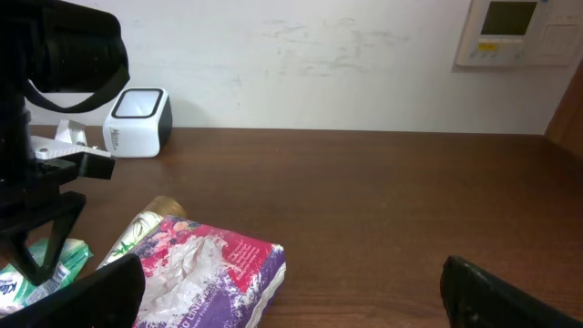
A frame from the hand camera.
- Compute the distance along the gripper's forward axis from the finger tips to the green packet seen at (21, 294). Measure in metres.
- 0.102 metres
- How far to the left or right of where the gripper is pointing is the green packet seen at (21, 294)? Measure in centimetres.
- 22.2 centimetres left
